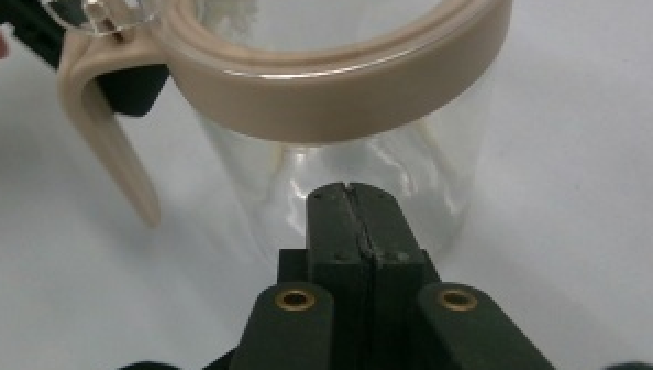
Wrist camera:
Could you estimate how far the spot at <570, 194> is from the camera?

~16.4cm.

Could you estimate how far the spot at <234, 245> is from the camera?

~17.3cm.

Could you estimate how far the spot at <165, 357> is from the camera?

~15.2cm.

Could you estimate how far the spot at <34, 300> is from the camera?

~17.2cm.

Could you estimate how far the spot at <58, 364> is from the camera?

~15.6cm.

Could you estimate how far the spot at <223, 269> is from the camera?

~16.8cm.

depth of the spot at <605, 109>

~18.3cm.

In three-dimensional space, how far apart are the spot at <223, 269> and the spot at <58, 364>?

~6.3cm.

